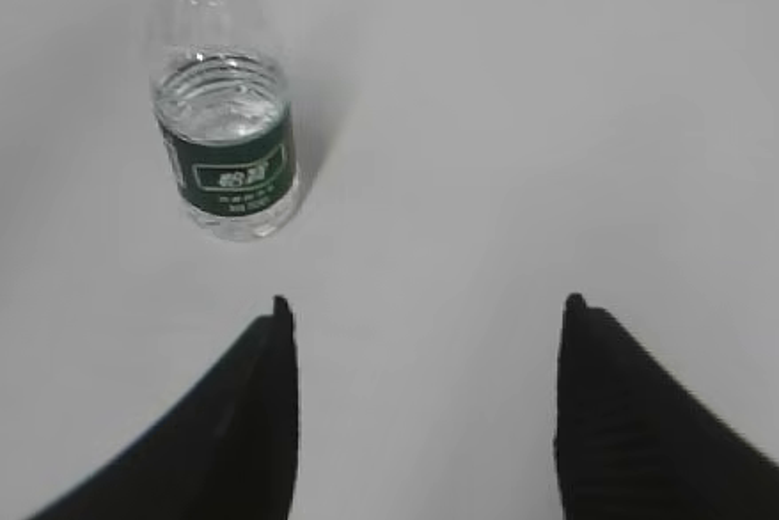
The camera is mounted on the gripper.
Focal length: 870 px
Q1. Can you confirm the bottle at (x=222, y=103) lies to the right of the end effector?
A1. Nope

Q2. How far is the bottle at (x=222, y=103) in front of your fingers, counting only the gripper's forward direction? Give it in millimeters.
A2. 257

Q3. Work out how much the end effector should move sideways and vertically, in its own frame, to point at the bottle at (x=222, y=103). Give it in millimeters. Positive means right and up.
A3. (-84, -51)

